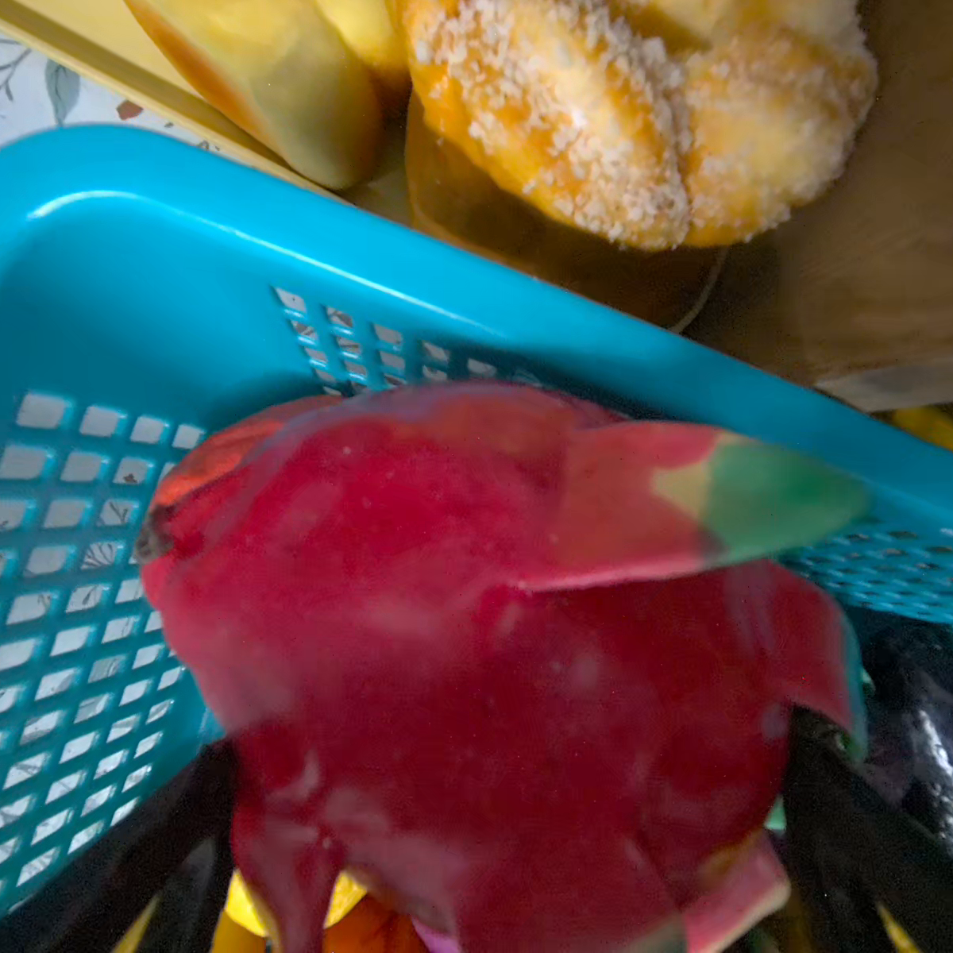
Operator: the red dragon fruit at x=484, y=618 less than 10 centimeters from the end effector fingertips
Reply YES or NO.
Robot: YES.
